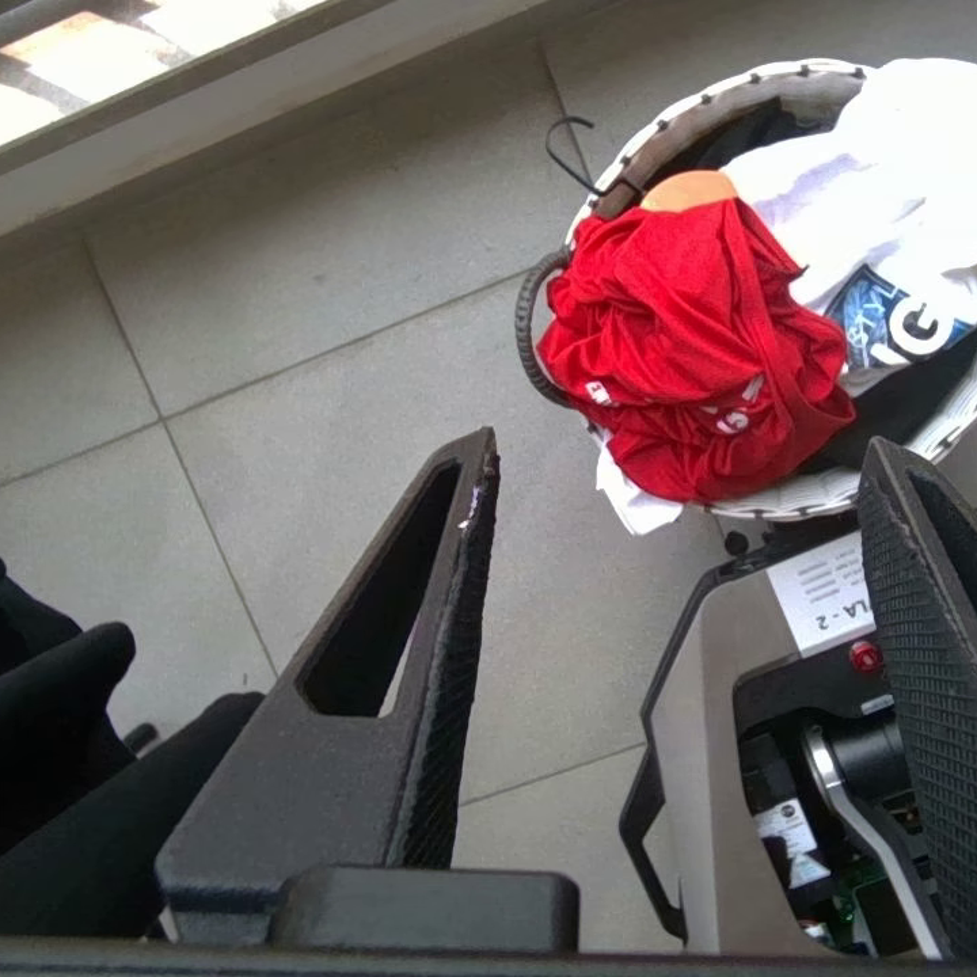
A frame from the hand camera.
- Is the red cloth at pixel (694, 361) narrow enough to be grasped by fingers that can open only to 10 cm? True or false?
= false
- From the camera's view, to reach the red cloth at pixel (694, 361), which way must the white cloth at pixel (881, 192) travel horizontally?
= left
- is the laundry basket at pixel (814, 86) down or up from the red cloth at pixel (694, 361) in the frame
= up
